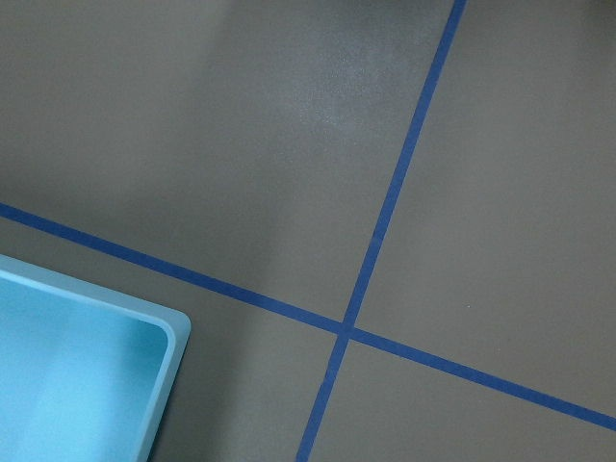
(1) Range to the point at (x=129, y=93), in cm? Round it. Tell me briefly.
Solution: In camera coordinates, the point at (x=129, y=93) has a depth of 37 cm.
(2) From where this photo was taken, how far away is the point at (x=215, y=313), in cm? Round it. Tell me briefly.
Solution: Seen from the camera, the point at (x=215, y=313) lies at a depth of 36 cm.
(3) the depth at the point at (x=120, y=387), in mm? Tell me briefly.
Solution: The point at (x=120, y=387) is at a depth of 353 mm.
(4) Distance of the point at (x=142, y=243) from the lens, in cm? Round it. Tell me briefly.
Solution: The point at (x=142, y=243) has a depth from the camera of 36 cm.
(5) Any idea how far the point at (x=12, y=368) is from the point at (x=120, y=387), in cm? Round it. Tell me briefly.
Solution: The estimated distance from the point at (x=120, y=387) to the point at (x=12, y=368) is 9 cm.
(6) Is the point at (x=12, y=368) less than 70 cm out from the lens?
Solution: yes
